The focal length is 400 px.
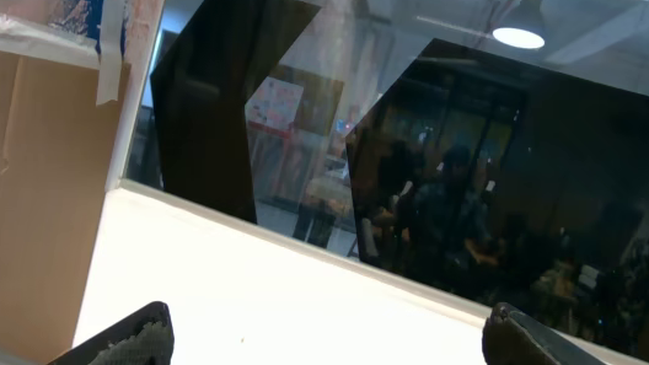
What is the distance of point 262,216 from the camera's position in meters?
0.768

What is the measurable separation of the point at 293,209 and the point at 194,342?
327 millimetres

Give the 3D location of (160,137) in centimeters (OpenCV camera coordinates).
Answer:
(-32.4, -9.0, 78.8)

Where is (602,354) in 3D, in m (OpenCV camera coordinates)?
(0.480, 0.297, 0.677)

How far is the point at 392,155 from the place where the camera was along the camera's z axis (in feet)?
2.352

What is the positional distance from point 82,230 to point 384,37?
65.6 cm

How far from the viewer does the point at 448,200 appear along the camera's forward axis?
0.709 m

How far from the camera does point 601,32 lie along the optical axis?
0.643 meters

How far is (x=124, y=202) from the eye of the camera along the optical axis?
0.777 metres

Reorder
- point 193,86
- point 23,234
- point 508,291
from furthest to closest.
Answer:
1. point 193,86
2. point 508,291
3. point 23,234

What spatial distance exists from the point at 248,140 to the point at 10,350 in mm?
541

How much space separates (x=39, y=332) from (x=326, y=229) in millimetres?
555

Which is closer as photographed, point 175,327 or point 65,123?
point 65,123

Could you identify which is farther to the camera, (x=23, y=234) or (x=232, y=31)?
(x=232, y=31)

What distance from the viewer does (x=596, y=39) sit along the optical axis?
25.38 inches

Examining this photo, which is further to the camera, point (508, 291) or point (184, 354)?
point (184, 354)

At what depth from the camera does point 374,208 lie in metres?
0.731

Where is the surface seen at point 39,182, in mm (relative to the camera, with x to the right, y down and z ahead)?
(-443, 0, 618)

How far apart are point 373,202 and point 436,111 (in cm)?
19.6

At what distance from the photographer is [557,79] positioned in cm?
66.0

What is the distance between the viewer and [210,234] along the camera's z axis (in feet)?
2.469

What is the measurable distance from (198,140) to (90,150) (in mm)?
185

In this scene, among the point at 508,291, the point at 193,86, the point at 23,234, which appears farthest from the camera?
the point at 193,86
